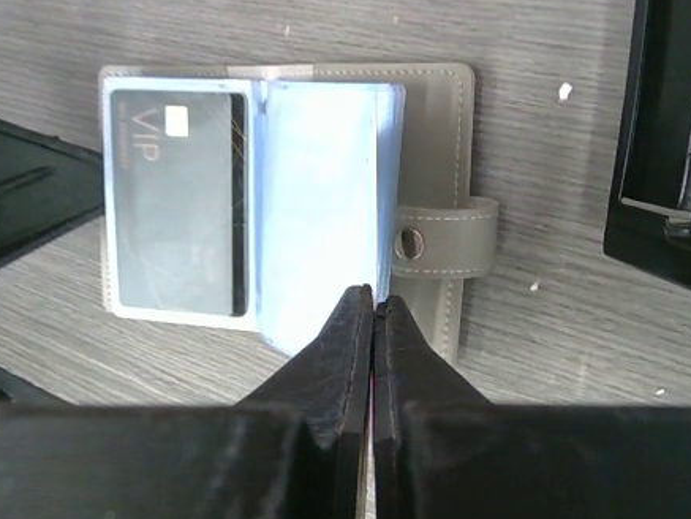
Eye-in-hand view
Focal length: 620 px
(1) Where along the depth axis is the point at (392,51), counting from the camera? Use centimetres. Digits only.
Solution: 20.5
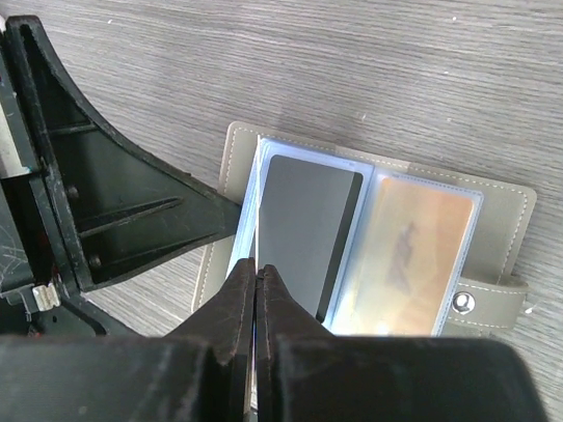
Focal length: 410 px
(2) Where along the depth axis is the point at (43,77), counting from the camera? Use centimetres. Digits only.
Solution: 13.8
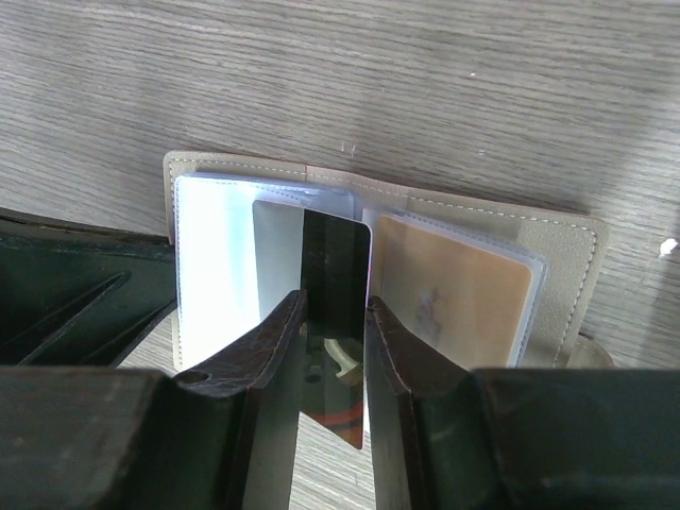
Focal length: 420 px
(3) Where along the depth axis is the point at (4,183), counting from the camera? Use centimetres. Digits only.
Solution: 21.7
